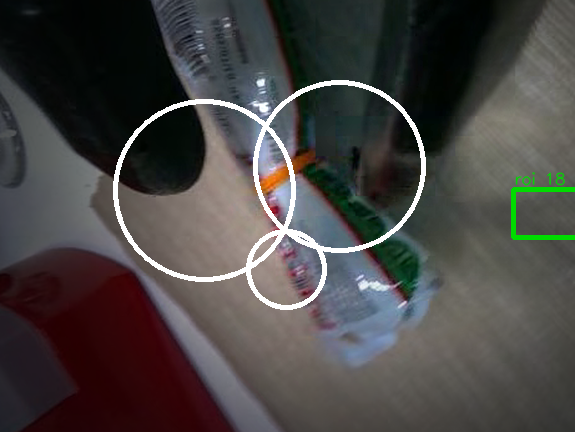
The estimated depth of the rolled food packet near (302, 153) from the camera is 12.8 centimeters.
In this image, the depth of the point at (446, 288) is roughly 14.6 centimeters.
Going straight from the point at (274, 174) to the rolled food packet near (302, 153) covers 0.9 centimeters.
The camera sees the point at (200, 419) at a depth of 23.6 centimeters.
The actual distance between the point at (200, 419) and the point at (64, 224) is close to 13.3 centimeters.
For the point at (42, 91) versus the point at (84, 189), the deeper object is the point at (84, 189).
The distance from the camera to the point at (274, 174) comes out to 12.9 centimeters.
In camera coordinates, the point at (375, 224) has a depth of 12.5 centimeters.
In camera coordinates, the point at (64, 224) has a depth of 28.6 centimeters.
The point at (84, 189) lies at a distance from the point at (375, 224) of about 18.6 centimeters.
